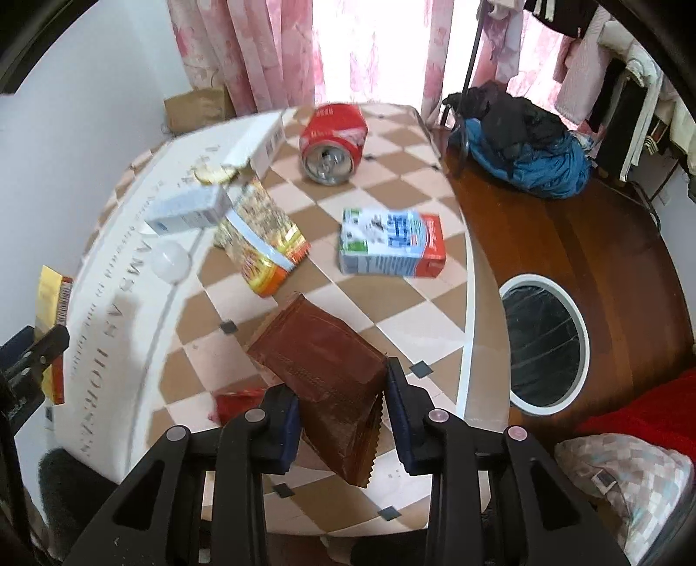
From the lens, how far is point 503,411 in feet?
0.578

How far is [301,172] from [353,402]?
10.90 inches

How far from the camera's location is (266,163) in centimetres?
29.0

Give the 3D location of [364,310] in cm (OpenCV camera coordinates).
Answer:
(1.5, 1.2, 21.8)

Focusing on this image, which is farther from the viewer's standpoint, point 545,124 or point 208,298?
point 545,124

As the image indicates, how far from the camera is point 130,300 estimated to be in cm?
23.5

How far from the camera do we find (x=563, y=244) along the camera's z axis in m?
0.739

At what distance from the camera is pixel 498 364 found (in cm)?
19.3

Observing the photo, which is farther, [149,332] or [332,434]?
[149,332]

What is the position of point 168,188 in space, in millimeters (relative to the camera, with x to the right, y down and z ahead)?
(-259, -156, 307)

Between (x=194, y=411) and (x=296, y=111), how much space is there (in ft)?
1.461

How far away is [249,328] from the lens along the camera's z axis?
21.6cm

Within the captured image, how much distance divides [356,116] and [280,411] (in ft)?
1.009

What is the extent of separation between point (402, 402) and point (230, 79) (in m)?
1.020

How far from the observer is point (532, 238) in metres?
0.751

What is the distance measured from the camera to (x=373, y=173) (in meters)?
0.284

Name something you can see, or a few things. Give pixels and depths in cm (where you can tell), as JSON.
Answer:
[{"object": "clear plastic lid", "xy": [171, 262]}, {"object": "crumpled red wrapper", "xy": [236, 403], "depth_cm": 13.4}, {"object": "white-rimmed bin", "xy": [544, 344], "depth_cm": 45.8}, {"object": "milk carton", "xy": [392, 248], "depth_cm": 20.4}, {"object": "red soda can", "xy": [332, 142], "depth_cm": 23.5}, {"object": "orange snack bag", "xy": [260, 242], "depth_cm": 20.8}]

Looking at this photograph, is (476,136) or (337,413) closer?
(337,413)
